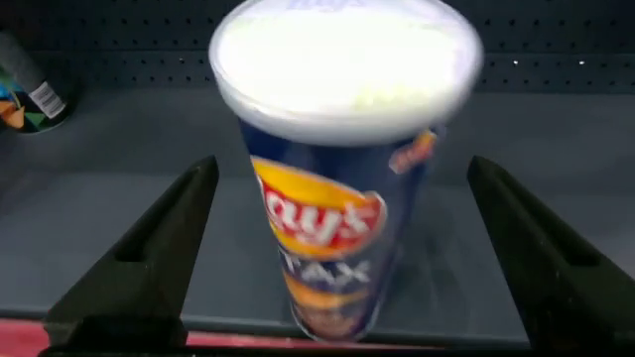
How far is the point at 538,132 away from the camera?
1.223 ft

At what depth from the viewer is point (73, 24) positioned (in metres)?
0.397

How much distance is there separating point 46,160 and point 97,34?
167 mm

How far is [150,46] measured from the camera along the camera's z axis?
412 millimetres

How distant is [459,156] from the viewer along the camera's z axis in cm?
34.8

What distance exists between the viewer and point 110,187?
0.333m

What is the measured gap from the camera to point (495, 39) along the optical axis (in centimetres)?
36.8

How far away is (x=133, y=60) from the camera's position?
1.400 feet

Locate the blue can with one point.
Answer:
[332, 228]

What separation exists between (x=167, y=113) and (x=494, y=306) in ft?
1.322

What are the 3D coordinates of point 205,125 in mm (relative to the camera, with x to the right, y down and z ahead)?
(-136, -66, 395)

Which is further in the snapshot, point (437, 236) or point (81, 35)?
point (81, 35)

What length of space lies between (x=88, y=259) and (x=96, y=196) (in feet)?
0.241

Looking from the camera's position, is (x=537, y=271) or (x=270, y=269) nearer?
(x=537, y=271)

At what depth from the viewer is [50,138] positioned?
382 mm

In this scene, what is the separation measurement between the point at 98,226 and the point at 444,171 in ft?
1.102

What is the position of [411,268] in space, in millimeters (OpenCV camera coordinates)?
(74, 70, 262)

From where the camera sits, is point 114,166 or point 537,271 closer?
point 537,271
